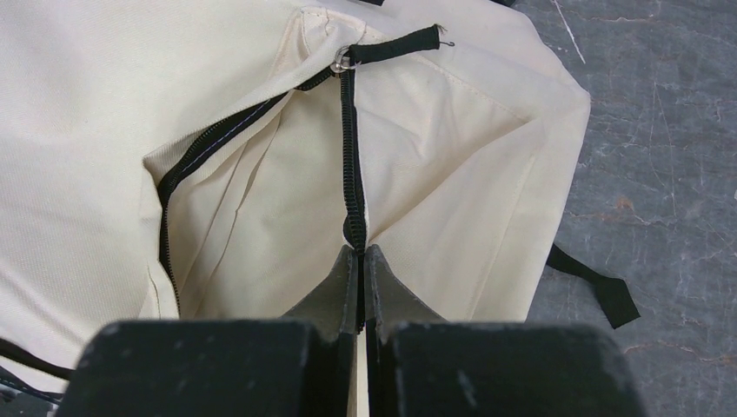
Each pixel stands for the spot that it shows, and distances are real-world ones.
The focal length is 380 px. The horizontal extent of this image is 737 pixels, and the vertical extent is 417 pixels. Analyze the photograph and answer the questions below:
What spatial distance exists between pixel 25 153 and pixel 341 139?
0.17 metres

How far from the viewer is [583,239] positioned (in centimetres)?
33.6

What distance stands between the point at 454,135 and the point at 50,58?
0.23 m

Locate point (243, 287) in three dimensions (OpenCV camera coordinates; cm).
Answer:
(-7.3, 4.7, 22.3)

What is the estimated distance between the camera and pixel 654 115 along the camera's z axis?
351mm

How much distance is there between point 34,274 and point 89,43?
12.5 cm

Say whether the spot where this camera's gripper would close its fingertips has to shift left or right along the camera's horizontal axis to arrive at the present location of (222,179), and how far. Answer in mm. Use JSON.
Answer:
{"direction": "left", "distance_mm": 80}

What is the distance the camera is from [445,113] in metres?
0.23

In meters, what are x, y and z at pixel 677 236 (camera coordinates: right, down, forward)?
(0.292, 0.025, 0.350)

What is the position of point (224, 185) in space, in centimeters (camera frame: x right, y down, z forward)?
(-8.1, -1.4, 21.5)

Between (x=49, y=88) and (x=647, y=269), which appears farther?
(x=647, y=269)

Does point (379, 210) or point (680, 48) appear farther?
point (680, 48)

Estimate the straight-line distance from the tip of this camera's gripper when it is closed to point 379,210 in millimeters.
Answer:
71

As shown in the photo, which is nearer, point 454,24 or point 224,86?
point 224,86

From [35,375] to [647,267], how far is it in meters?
0.46

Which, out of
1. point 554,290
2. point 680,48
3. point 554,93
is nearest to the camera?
point 554,93

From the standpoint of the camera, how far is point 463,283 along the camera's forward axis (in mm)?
222

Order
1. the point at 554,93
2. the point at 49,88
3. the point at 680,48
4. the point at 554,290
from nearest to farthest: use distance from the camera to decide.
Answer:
the point at 49,88, the point at 554,93, the point at 554,290, the point at 680,48

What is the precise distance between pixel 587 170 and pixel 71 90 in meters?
0.39

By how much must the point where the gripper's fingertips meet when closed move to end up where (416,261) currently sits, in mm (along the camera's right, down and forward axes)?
(30, 13, 66)

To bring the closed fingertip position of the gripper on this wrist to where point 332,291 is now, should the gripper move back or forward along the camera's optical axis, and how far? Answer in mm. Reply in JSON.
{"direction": "back", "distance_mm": 54}

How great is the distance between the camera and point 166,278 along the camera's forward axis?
187 millimetres

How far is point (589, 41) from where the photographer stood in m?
0.34

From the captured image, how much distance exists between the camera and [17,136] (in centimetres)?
19.5

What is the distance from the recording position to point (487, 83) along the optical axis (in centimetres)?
23.6

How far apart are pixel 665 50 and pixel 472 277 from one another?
1.057 ft

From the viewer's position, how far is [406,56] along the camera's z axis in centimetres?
22.8
